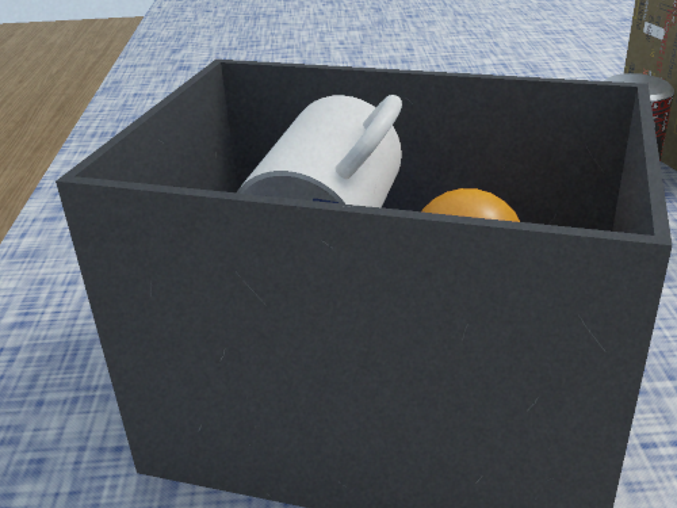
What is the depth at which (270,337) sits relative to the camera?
408mm

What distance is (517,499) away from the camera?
42.0 cm

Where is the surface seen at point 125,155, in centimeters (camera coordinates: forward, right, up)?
(44.0, -12.4, 5.7)

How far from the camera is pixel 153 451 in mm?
492

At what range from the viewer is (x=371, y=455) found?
435mm

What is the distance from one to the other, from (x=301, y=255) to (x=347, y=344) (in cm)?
5.7

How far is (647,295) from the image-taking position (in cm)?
32.9

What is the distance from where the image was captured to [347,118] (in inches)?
17.77

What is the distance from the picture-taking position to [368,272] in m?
0.366

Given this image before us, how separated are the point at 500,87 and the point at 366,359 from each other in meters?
0.215

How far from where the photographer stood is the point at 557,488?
16.04 inches

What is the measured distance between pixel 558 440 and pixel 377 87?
0.872 feet

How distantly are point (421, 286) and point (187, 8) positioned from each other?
4.397ft

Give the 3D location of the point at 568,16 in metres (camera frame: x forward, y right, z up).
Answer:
(1.388, 0.428, 0.442)

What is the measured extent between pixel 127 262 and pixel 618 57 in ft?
3.303

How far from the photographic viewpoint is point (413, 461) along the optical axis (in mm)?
428

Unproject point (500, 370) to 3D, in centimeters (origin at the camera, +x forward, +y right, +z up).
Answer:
(37.5, 8.1, -5.9)
